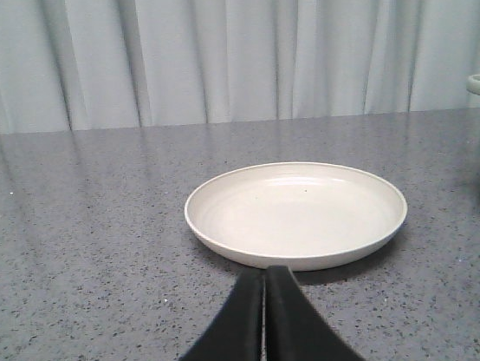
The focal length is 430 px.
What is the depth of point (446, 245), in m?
0.36
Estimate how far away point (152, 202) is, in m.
0.47
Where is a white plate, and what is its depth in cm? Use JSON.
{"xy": [301, 215], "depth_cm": 40.9}
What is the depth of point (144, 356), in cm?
26.2
